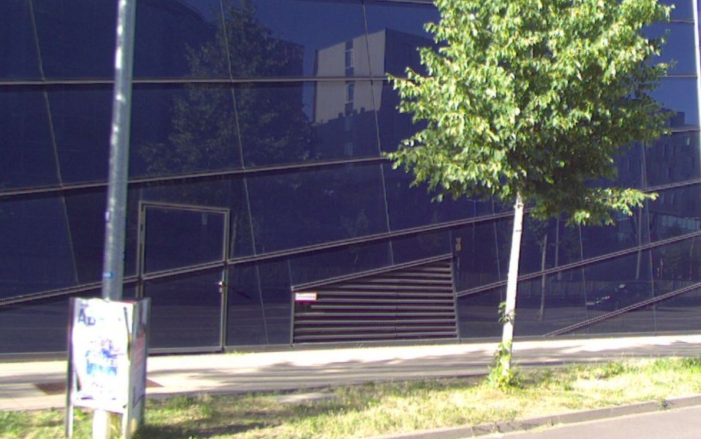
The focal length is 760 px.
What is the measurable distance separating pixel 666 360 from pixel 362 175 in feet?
20.2

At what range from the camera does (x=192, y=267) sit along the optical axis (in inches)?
464

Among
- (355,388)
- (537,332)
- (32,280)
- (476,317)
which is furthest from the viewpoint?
(537,332)

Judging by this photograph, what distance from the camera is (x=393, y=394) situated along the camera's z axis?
9.03 meters

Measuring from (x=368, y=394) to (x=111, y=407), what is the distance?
311 cm

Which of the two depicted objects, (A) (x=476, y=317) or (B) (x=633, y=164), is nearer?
(A) (x=476, y=317)

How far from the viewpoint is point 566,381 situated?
10108 millimetres

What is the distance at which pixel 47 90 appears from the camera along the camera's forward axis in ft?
35.5

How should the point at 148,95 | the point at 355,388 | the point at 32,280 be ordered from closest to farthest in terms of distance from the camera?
the point at 355,388 → the point at 32,280 → the point at 148,95

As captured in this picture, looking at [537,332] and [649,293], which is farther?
[649,293]

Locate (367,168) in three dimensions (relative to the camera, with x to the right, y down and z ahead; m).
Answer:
(0.32, -0.86, 13.64)

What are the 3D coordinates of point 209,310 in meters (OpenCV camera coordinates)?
(-2.13, 1.35, 11.97)

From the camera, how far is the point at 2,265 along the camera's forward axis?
10.4m

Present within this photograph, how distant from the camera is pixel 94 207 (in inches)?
437

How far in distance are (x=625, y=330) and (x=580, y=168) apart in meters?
8.58

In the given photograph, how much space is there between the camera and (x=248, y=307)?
40.4 feet

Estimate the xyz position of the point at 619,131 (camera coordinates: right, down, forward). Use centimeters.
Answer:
(368, -117, 1019)

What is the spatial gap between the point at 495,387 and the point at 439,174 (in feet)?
8.92

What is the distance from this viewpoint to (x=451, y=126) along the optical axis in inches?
378

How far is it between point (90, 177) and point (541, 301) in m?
9.48

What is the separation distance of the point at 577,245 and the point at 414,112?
8.00 metres

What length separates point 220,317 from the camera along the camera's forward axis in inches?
473

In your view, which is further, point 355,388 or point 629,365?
point 629,365
